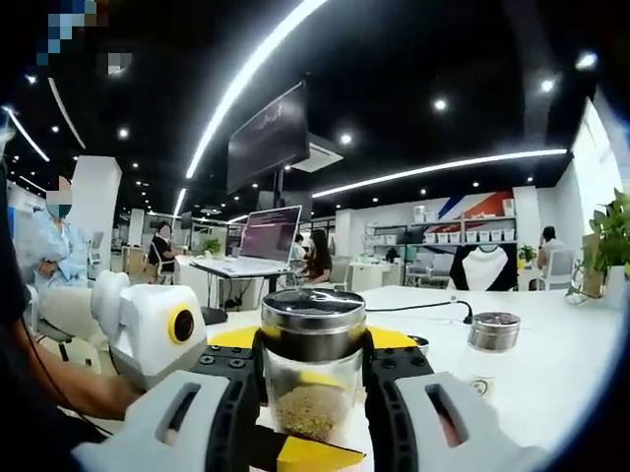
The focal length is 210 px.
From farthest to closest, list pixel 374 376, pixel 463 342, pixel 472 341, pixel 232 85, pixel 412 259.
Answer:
pixel 412 259
pixel 232 85
pixel 463 342
pixel 472 341
pixel 374 376

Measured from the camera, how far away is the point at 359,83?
1.786 metres

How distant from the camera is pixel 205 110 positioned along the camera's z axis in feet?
6.722

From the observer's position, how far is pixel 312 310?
0.091 meters

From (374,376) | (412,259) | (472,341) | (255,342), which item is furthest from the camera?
(412,259)

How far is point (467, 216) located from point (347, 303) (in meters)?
4.819

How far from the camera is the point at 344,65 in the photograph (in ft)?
5.090

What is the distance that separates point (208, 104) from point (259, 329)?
9.234 feet

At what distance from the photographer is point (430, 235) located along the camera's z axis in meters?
4.050

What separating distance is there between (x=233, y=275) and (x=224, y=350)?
0.509 m

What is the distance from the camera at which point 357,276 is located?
9.607 ft

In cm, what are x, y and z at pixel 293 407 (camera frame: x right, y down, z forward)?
(-1.0, 8.7, 7.9)

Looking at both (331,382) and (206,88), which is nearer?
(331,382)

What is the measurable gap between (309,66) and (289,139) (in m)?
1.667

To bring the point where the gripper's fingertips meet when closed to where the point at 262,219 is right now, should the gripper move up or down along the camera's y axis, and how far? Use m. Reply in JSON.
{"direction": "up", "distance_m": 0.128}

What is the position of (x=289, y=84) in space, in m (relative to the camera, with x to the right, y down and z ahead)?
(-0.269, -1.691, 1.842)

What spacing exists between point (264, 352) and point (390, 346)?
62 mm

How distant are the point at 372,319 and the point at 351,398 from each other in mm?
491

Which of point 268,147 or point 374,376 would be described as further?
point 268,147

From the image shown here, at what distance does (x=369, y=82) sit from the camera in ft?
5.738

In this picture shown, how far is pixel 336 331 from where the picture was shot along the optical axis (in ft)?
0.273

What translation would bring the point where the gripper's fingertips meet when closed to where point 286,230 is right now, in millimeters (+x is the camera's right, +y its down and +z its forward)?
(-111, -78, 627)

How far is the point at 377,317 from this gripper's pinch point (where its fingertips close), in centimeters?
48.8

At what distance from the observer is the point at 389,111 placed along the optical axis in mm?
2191

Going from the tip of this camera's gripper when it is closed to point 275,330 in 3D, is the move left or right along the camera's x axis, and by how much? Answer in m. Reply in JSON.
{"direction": "left", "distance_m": 0.029}

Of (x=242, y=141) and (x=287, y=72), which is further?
(x=287, y=72)

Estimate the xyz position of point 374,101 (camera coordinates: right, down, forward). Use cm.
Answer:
(72.6, -163.0, 205.4)
